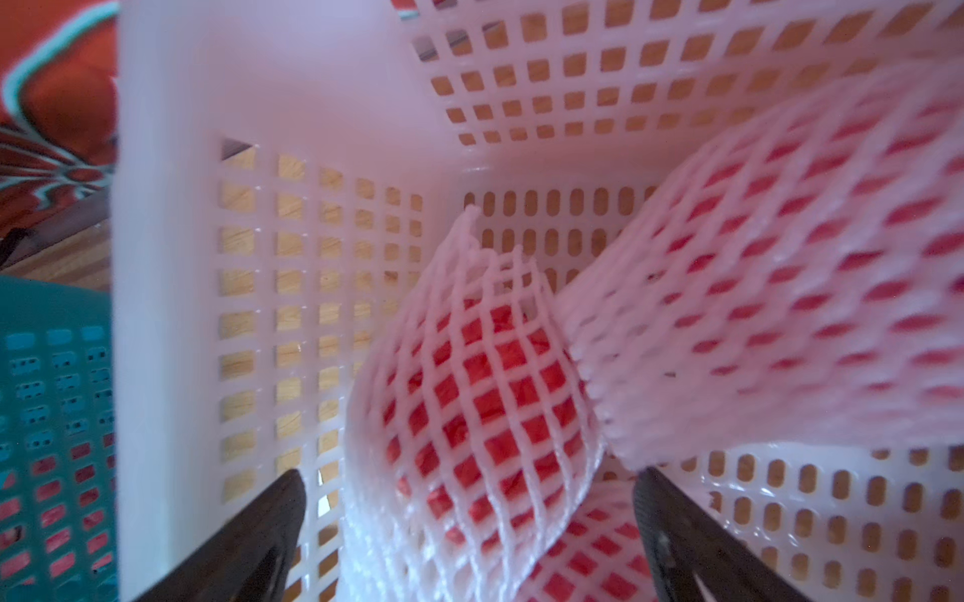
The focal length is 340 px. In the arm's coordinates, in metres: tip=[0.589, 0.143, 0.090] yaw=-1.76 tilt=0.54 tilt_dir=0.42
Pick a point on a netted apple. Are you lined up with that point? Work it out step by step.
Netted apple: pixel (485, 417)
Spot straight below the gripper: (473, 486)
Offset right in the picture: about 0.006 m
Offset up in the picture: about 0.023 m
Picture right, in the arm's axes = (cos(yaw), sin(yaw)) = (cos(-1.76), sin(-1.76)) = (-0.188, -0.982)
Picture up, in the arm's axes = (-sin(yaw), cos(yaw)) = (0.982, -0.188)
Move = offset right * picture right + offset up * picture up = 0.006 * (-0.188, -0.982) + 0.023 * (0.982, -0.188) = (0.021, -0.010) m
New position = tip + move = (0.589, 0.143) + (0.021, -0.010) = (0.610, 0.133) m
Distance to move = sqrt(0.021^2 + (-0.010)^2) = 0.023 m
Lined up (within 0.02 m)? 0.023 >= 0.02, so no
